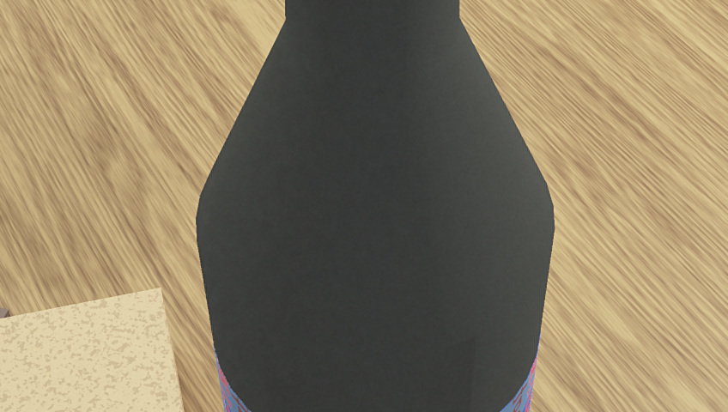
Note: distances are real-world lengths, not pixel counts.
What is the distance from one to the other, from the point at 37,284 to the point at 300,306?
279mm

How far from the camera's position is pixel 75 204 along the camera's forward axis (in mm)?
534

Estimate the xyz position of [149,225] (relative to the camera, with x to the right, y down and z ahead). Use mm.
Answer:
(-86, 8, 526)

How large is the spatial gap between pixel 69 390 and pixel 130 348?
25 mm

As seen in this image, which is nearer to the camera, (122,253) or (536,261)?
(536,261)

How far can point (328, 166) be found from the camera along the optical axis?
23.8 centimetres

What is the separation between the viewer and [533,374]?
0.986 ft

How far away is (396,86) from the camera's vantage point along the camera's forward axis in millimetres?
230

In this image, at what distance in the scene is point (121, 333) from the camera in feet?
1.465

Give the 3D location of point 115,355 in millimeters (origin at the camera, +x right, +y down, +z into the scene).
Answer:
(-84, 50, 440)

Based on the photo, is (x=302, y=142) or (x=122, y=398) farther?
(x=122, y=398)

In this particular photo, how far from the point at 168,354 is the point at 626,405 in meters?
0.162

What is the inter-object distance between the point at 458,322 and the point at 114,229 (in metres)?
0.297

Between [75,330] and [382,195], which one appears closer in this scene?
[382,195]

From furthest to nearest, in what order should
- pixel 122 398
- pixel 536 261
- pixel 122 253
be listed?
pixel 122 253 → pixel 122 398 → pixel 536 261

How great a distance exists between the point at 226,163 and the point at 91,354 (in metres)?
0.199

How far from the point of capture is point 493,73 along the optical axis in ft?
1.919

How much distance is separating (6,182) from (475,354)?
1.091 feet

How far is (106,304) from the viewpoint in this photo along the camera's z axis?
45.5 cm

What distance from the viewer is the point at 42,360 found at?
17.30 inches

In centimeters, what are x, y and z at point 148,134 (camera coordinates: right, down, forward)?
(-9.2, -3.1, 56.2)

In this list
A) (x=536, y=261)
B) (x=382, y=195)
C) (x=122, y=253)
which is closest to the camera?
(x=382, y=195)

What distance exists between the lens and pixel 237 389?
28.7 cm
